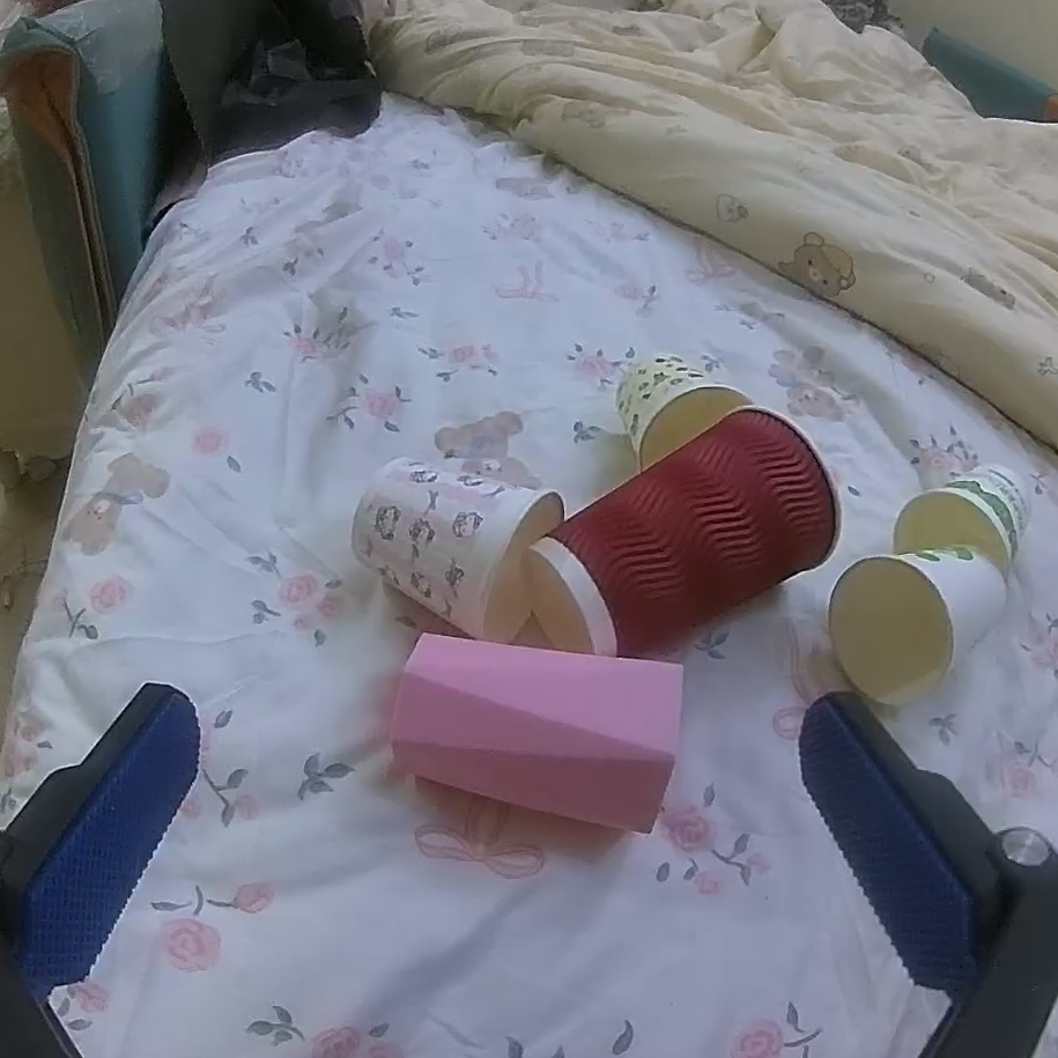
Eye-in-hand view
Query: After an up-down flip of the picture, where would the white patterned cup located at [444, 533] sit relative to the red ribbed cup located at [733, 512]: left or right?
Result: Left.
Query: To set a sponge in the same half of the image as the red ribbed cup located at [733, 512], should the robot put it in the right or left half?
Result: Right.
